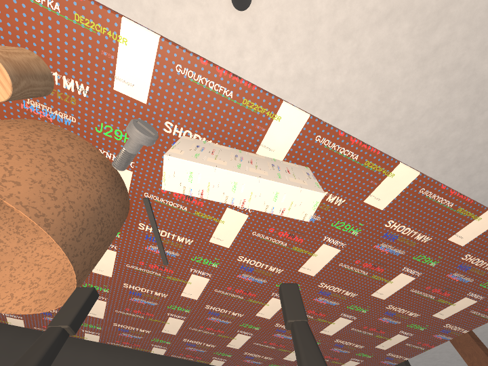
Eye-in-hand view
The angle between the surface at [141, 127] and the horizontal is 88 degrees.
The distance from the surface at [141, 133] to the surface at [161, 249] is 25.3 cm.
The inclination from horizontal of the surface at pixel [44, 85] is 90 degrees.
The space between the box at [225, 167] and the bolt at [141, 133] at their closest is 2.9 cm.
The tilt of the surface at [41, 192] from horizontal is 89 degrees.
